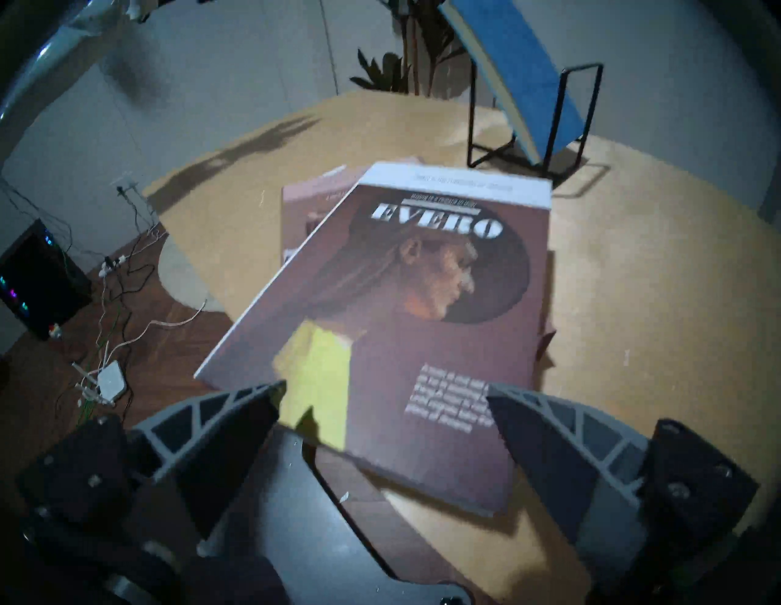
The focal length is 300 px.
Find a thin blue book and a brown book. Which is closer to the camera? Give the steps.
Thin blue book: at (519, 72), depth: about 29.5 cm
Brown book: at (405, 305), depth: about 16.9 cm
Compare the depths: 16.9 < 29.5
Closer: brown book
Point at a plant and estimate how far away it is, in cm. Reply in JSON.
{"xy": [391, 78], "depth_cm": 128.0}
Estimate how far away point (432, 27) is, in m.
1.028
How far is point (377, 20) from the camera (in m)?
1.472
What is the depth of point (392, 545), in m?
0.713
